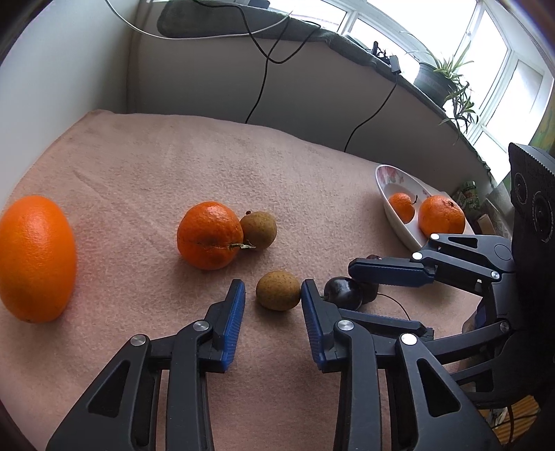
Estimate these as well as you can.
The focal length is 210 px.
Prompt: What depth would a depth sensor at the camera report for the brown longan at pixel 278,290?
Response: 11.6 cm

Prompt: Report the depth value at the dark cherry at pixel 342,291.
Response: 12.8 cm

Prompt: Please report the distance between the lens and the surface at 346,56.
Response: 29.3 cm

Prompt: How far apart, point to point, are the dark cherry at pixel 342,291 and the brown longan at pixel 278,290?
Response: 4.4 cm

